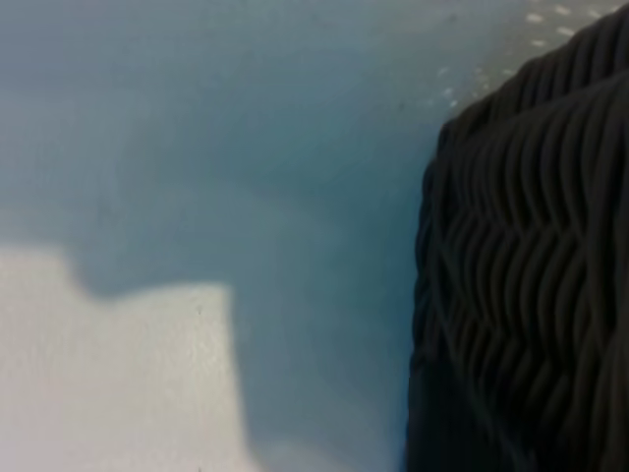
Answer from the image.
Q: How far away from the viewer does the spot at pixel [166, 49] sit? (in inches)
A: 7 inches
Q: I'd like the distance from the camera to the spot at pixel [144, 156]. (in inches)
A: 7 inches
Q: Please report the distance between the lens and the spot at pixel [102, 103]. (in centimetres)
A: 17 centimetres
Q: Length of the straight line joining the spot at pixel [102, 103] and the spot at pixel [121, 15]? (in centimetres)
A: 3 centimetres
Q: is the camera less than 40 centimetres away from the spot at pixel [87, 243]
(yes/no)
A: yes
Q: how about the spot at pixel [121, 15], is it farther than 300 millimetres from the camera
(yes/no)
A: no
